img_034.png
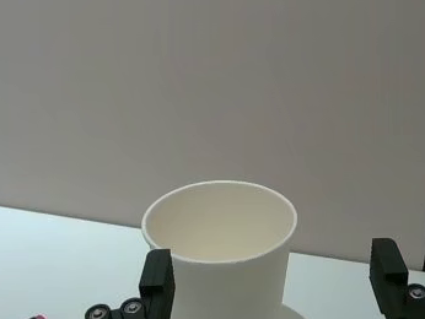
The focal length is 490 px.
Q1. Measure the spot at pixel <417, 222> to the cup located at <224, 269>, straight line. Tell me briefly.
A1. It's about 21.0 cm.

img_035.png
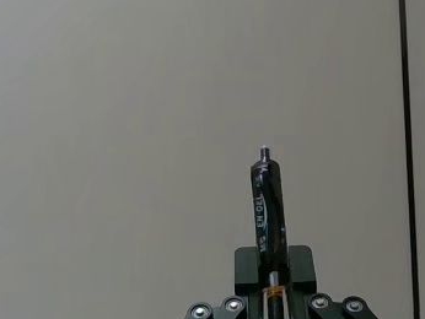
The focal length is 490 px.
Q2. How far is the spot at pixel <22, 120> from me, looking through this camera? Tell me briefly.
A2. Close to 39.5 cm.

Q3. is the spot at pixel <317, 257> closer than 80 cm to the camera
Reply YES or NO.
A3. YES

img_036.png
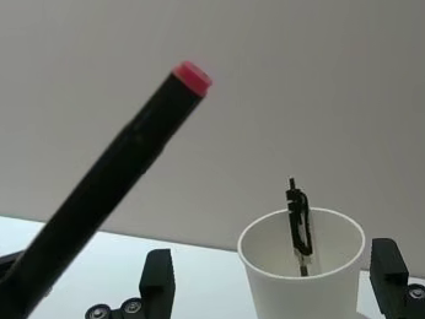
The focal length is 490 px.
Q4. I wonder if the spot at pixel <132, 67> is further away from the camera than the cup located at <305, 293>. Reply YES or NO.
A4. YES

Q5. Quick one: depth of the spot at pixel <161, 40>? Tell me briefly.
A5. I'd estimate 46.3 cm.

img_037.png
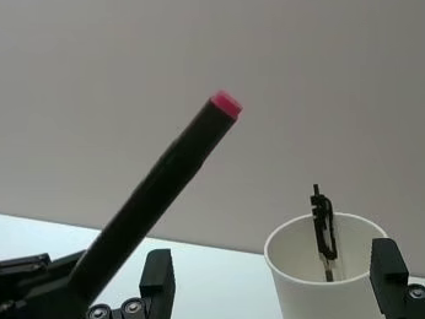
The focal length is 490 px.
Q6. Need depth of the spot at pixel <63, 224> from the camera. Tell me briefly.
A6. Maybe 67.5 cm.

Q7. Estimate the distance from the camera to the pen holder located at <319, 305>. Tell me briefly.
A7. 31.4 cm from the camera.

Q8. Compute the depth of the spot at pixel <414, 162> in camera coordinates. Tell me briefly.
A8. The depth is 41.4 cm.

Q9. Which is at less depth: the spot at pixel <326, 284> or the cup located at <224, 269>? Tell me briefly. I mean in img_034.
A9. Closer: the cup located at <224, 269>

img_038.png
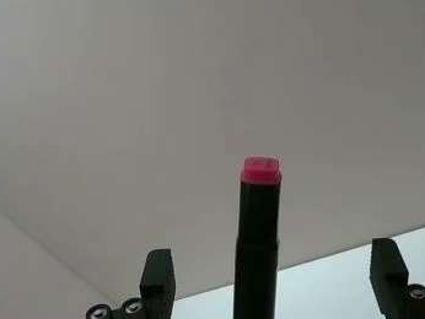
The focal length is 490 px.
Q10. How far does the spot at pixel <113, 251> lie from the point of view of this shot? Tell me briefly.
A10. Looks like 83.5 cm.

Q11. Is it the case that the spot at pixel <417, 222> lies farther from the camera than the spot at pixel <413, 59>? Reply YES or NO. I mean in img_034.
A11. YES

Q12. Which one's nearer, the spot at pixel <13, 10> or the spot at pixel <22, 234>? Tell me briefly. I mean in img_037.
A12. The spot at pixel <13, 10>.

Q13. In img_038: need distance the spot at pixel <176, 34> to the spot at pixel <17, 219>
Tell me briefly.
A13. About 59.0 cm.

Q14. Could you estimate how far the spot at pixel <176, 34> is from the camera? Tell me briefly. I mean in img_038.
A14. 44.6 cm or so.

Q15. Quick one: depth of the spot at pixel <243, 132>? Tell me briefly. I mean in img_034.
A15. It's about 40.4 cm away.

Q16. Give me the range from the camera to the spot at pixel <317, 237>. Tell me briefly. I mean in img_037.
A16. Close to 37.0 cm.

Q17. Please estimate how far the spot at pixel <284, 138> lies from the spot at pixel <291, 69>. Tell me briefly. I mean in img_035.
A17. I'd say 4.7 cm.

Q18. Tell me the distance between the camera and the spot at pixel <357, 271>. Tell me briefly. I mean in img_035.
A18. Around 32.3 cm.

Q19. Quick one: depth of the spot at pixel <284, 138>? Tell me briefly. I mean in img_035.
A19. Around 32.5 cm.

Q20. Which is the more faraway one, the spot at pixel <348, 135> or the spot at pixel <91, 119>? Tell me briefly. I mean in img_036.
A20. Probably the spot at pixel <91, 119>.

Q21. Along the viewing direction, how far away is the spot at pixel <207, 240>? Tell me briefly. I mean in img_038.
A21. Its depth is about 68.7 cm.

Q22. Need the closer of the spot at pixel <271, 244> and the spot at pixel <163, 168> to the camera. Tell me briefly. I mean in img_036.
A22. That would be the spot at pixel <271, 244>.

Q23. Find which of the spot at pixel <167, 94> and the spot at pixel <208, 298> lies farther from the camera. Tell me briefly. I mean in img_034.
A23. That would be the spot at pixel <167, 94>.

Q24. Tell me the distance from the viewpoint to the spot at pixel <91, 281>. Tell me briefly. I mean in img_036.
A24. Maybe 53.2 cm.

